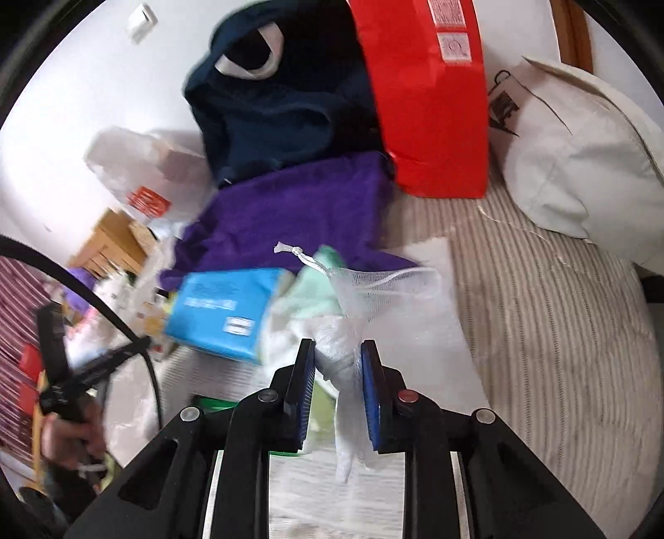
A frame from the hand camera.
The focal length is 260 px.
the mint cloth seen at [311, 291] to the white glove seen at [339, 372] dist: 0.108 metres
the tissue pack seen at [219, 311] camera depth: 0.225 metres
the white glove seen at [339, 372] depth value: 0.115 metres
greater camera distance (the mint cloth seen at [311, 291], pixel [357, 77]): pixel [357, 77]
pixel [393, 134] depth: 0.233 metres
true distance the tissue pack seen at [219, 311] to pixel [225, 186]: 0.311 metres
